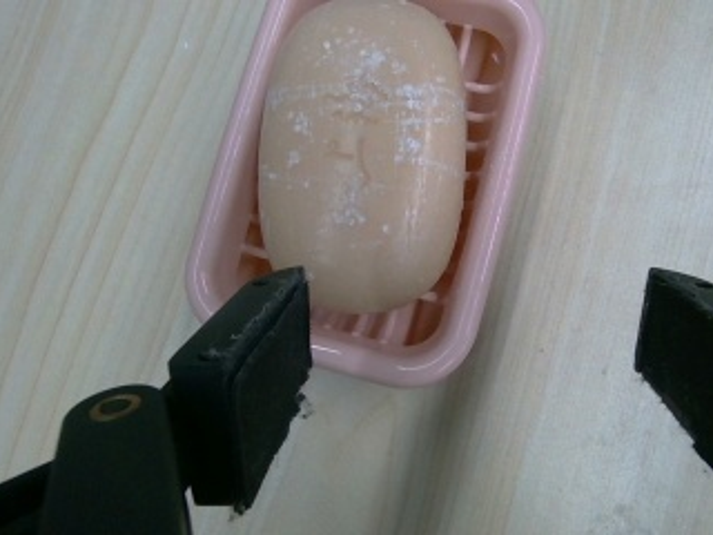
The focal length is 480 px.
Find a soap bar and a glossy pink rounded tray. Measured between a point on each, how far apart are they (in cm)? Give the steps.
Soap bar: pixel (362, 143), depth ≈ 12.5 cm
Glossy pink rounded tray: pixel (397, 348), depth ≈ 13.7 cm
Difference across the image ≈ 5.6 cm
Depth difference = 13.7 - 12.5 = 1.2 cm
Distance = sqrt(difference across the image^2 + depth difference^2) = sqrt(5.6^2 + 1.2^2) = 5.7 cm
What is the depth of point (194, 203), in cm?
17.3
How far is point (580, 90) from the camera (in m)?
0.170
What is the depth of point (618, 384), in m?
0.158
